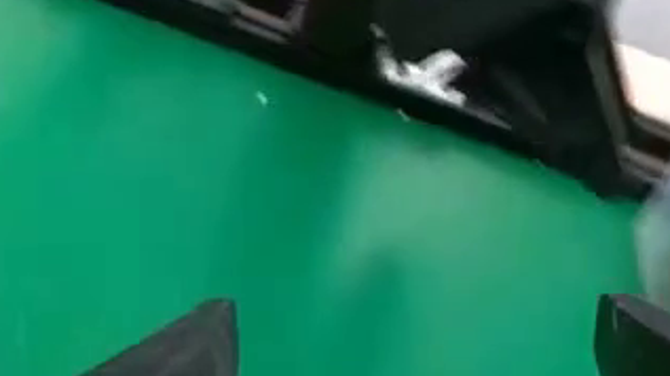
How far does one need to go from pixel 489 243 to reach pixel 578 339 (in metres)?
0.071

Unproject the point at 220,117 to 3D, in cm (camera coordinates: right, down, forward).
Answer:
(-6.8, -4.2, 41.1)

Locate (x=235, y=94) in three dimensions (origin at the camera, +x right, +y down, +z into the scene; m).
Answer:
(-0.061, -0.058, 0.427)

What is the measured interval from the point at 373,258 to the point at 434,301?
3.9cm

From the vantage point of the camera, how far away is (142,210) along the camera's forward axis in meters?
0.349

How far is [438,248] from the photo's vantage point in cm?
38.0

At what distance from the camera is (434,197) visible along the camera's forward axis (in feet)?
1.340

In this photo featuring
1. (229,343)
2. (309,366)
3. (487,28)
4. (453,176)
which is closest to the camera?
(229,343)

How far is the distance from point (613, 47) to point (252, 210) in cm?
20.1

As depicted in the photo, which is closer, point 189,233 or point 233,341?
point 233,341

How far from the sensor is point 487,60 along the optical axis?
23.0cm

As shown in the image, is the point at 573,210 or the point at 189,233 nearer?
the point at 189,233

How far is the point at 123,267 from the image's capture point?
0.321m

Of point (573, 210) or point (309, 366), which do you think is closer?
point (309, 366)

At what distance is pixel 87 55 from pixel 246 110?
0.102 meters

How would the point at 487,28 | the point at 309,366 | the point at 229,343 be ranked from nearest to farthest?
the point at 229,343
the point at 487,28
the point at 309,366

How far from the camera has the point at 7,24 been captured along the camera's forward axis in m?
0.422

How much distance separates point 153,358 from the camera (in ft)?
0.266

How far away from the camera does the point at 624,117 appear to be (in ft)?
0.805

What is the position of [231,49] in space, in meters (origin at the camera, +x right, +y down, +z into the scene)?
(-0.068, -0.090, 0.455)

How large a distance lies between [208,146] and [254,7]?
12.8cm

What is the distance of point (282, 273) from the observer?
342 millimetres

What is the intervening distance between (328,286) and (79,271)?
0.390 ft
